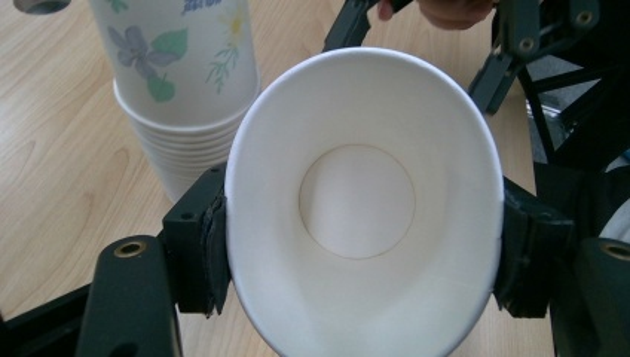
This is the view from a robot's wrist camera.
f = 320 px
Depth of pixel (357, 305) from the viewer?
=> Approx. 0.095 m
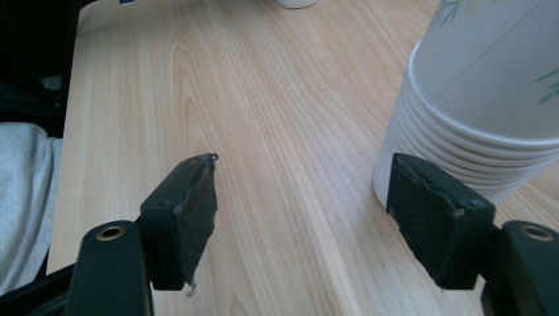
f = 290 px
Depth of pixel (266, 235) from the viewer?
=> Approx. 0.197 m
